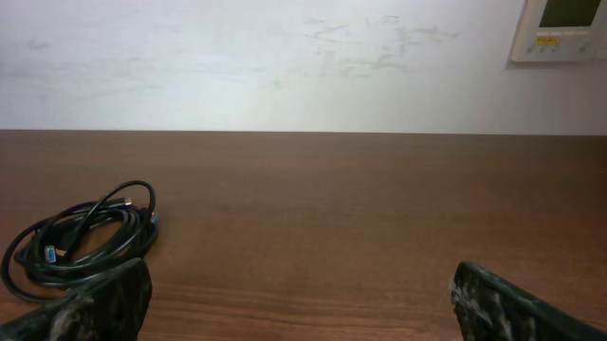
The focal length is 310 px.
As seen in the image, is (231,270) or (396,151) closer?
(231,270)

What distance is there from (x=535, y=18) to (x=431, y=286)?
1.607 ft

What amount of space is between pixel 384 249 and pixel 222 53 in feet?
1.464

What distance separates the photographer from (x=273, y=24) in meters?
0.537

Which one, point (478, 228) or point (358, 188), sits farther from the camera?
point (358, 188)

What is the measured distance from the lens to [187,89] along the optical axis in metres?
0.603

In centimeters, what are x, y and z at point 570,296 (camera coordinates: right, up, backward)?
(25.1, -11.8, -28.4)

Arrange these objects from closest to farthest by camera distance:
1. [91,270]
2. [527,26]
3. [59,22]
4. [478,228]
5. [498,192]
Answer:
[91,270]
[478,228]
[498,192]
[527,26]
[59,22]

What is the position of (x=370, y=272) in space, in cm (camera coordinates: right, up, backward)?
(7.1, -10.5, -31.3)

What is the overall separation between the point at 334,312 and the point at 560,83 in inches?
23.46

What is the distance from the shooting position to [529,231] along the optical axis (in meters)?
0.361

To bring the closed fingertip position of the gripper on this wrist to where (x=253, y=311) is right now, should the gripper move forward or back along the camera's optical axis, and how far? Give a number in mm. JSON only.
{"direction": "forward", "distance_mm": 181}

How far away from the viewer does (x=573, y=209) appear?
0.395 m

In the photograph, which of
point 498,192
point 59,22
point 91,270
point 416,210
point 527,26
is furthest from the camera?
point 59,22

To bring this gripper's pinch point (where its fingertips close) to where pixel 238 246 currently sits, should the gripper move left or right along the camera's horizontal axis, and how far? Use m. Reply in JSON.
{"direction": "left", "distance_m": 0.070}

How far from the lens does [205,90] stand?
1.975 ft

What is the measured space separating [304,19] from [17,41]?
54.3 centimetres

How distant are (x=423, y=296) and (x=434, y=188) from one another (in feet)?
0.649

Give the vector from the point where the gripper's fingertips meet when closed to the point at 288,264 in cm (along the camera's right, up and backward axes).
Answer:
(-1.2, -6.6, -22.9)

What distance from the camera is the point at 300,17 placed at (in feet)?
1.738

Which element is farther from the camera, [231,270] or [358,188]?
[358,188]

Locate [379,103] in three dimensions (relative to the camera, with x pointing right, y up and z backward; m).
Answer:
(0.153, 0.127, -0.594)

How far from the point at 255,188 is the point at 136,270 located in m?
0.365

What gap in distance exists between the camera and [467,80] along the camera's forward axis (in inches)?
22.14

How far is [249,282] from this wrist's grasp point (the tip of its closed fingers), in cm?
22.9

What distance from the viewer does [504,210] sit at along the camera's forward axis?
0.396 metres

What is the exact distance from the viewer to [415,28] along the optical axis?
1.728 ft
